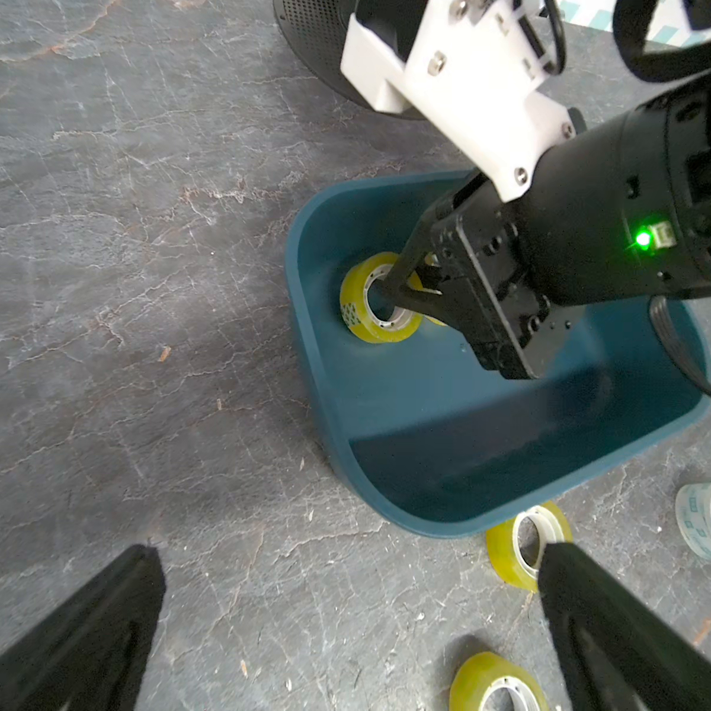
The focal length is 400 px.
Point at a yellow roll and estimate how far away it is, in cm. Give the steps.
Pixel: (487, 675)
Edge pixels: (453, 681), (535, 681)
Apparent size = 535 - 453 = 82 px
Actual size ≈ 4.0 cm
Distance from the camera = focal length · actual size / apparent size = 400 · 4.0 / 82 = 19.5 cm
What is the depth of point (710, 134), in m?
0.101
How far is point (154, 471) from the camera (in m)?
0.196
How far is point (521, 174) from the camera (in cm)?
14.2
